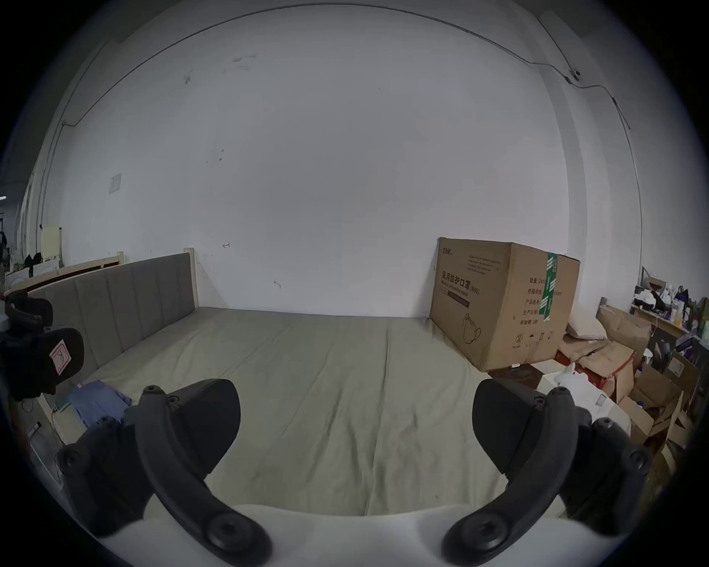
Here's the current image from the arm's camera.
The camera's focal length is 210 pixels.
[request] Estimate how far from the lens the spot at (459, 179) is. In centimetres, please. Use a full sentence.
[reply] In camera coordinates, the spot at (459, 179) has a depth of 106.1 cm.
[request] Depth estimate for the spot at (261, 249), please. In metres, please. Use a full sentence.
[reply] The camera sees the spot at (261, 249) at a depth of 1.112 m.
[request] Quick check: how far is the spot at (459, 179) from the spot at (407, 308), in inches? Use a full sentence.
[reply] Measured in 3D, the distance from the spot at (459, 179) to the spot at (407, 308) is 33.6 in.
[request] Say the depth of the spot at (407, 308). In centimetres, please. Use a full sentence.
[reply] Looking through the camera, the spot at (407, 308) is about 124.1 cm away.
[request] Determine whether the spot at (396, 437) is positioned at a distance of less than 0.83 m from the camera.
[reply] Yep
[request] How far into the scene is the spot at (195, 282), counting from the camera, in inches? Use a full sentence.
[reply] In camera coordinates, the spot at (195, 282) has a depth of 43.7 in.
